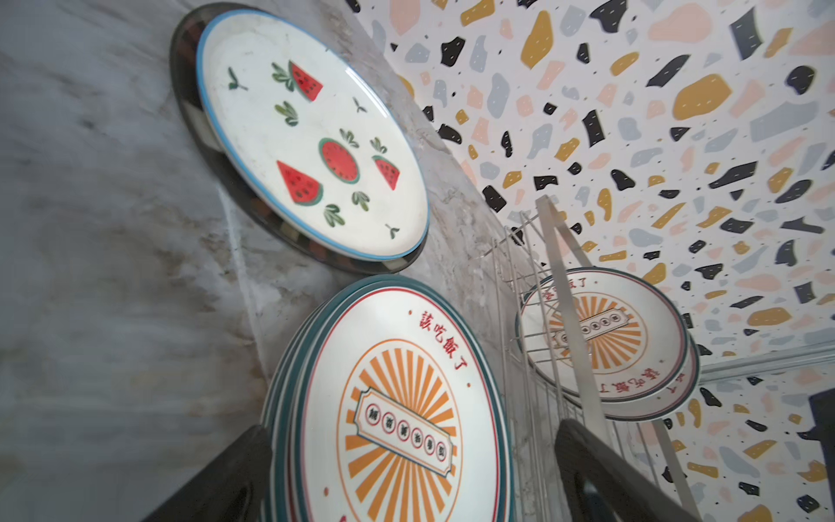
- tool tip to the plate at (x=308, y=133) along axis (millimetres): 196
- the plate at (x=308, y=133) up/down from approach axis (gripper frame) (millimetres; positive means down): -78
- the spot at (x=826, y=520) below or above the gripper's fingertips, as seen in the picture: below
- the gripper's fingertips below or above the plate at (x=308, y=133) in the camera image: below
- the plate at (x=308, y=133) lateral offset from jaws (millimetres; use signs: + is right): -80
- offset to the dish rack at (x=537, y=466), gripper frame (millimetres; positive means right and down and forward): 147, 247, 146
